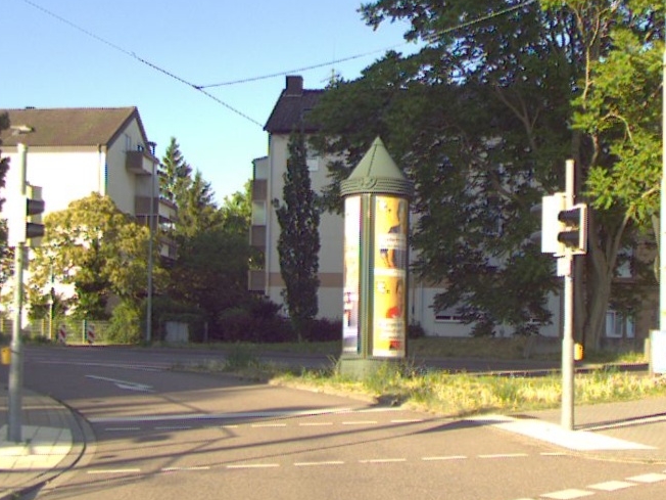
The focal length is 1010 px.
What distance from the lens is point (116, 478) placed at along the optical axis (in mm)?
9312

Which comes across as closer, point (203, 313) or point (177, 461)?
point (177, 461)

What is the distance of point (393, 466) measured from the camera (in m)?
10.1

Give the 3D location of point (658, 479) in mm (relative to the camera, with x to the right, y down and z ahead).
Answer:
(2923, 1986, 9134)

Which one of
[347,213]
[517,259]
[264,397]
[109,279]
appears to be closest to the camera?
[264,397]

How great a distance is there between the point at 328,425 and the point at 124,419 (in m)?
3.20

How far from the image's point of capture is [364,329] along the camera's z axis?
22.4 meters

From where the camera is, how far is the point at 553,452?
35.8 ft

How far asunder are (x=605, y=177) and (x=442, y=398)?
61.0 feet

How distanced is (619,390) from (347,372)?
562cm

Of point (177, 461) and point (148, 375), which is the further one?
point (148, 375)

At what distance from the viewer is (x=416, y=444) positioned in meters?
11.9

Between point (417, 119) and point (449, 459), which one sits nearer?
point (449, 459)

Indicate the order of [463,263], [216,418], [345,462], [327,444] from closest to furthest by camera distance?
[345,462]
[327,444]
[216,418]
[463,263]

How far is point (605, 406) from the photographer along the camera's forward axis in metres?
16.4

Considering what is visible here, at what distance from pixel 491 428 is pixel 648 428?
6.49ft

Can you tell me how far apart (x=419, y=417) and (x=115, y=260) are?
46.5 m

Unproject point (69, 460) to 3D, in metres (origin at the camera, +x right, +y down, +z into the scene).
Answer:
(-2.82, 2.16, 10.64)

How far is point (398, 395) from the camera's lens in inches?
694

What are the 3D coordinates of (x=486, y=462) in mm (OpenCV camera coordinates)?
(1540, 2071, 10202)

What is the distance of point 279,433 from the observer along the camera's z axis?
13065 millimetres

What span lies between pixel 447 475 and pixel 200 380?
44.3 ft

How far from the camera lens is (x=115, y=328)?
59.6m
